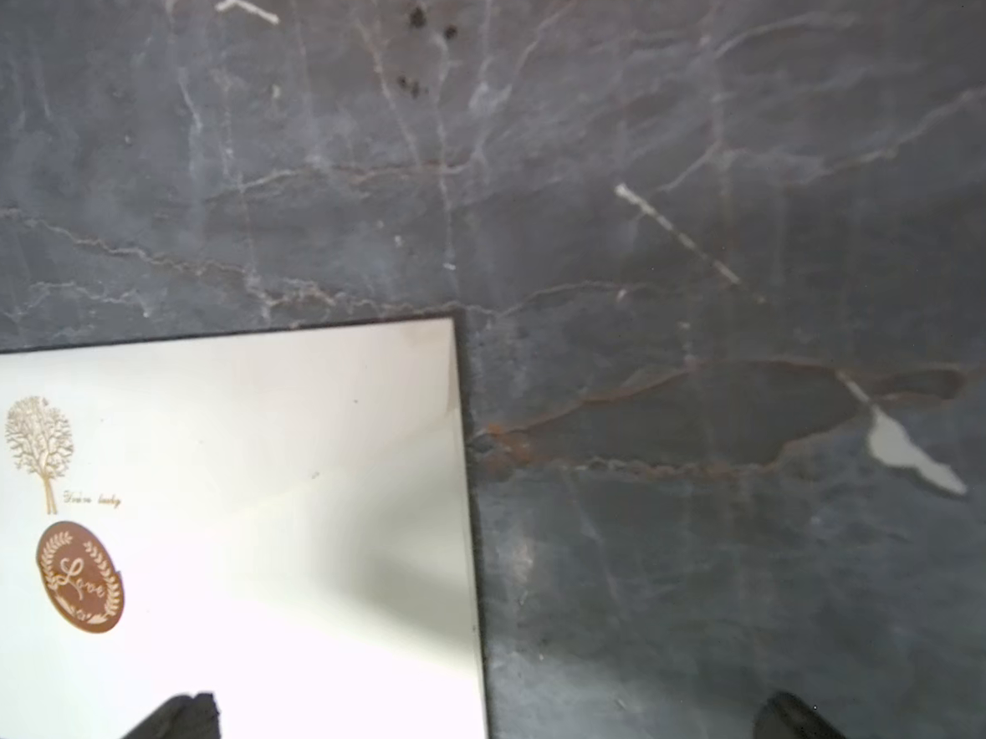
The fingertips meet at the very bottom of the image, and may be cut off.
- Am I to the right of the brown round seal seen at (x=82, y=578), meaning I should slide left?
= yes
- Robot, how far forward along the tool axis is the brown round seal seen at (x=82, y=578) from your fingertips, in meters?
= 0.053
